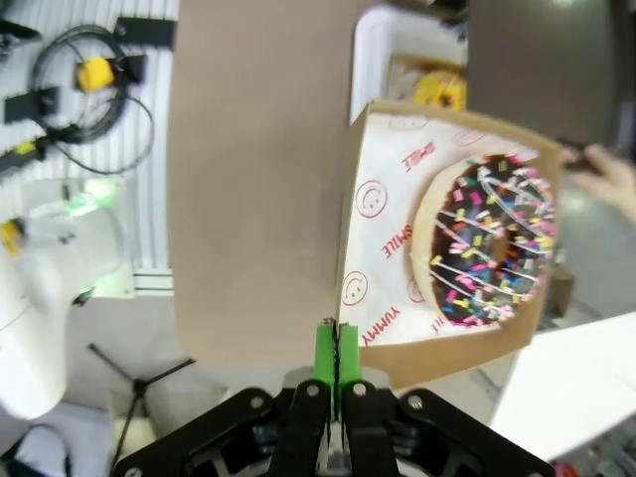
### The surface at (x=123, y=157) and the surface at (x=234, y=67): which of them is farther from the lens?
The surface at (x=123, y=157).

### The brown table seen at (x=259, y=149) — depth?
49.0 centimeters.

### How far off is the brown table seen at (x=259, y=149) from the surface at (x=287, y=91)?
9.1 centimeters.

